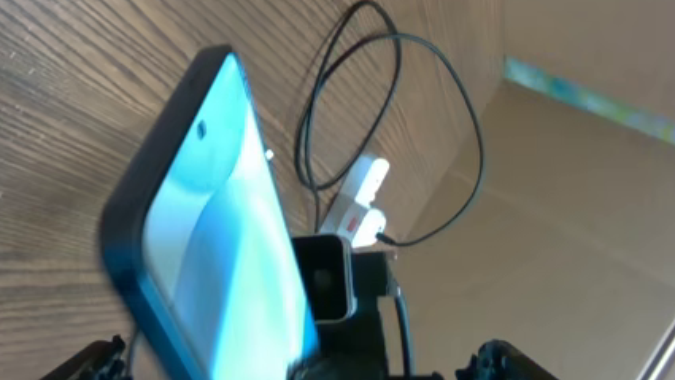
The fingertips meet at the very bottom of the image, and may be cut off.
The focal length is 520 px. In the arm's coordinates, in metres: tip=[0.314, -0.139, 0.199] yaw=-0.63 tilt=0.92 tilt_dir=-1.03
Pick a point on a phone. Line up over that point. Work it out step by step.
Phone: pixel (196, 248)
Where the gripper would land: (220, 322)
Gap right in the picture: about 0.002 m
Gap up in the picture: about 0.016 m
Picture right, in the arm's axes = (cos(yaw), sin(yaw)) = (cos(-0.63), sin(-0.63)) = (0.808, -0.589)
Picture up, in the arm's axes = (-sin(yaw), cos(yaw)) = (0.589, 0.808)
Move = gap right * picture right + gap up * picture up = 0.002 * (0.808, -0.589) + 0.016 * (0.589, 0.808) = (0.011, 0.012) m
New position = tip + move = (0.314, -0.139) + (0.011, 0.012) = (0.325, -0.127) m
Length of the move = sqrt(0.011^2 + 0.012^2) = 0.016 m
Already lined up (within 0.02 m)? 0.016 < 0.02, so yes
